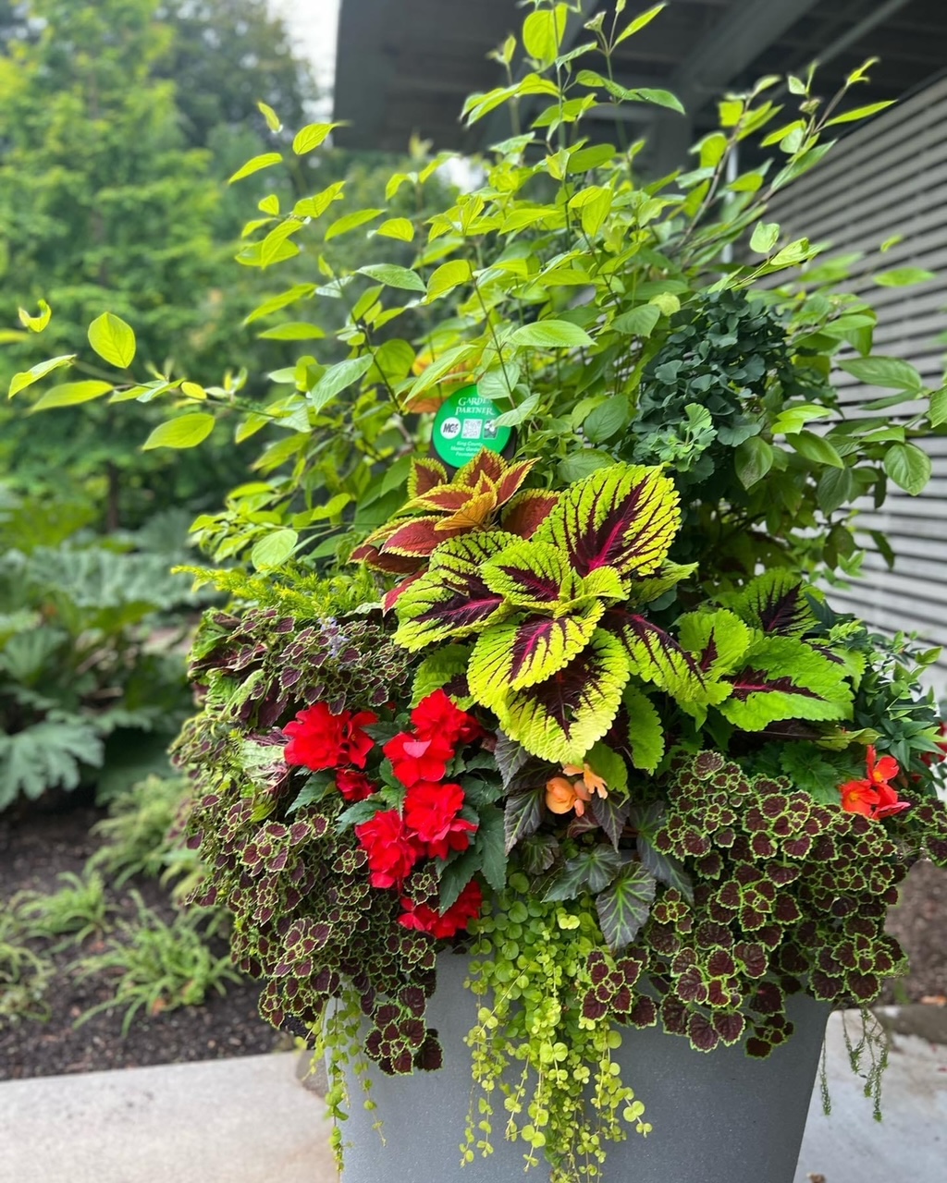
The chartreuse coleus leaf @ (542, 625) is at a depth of 1.16 m.
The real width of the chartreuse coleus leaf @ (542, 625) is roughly 0.11 m.
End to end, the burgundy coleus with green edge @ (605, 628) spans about 0.39 m.
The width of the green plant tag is 0.08 m.
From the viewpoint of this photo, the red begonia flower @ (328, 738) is 1.22 m away.
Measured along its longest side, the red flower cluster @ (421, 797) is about 0.21 m.
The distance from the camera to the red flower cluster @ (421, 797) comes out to 1.16 m.
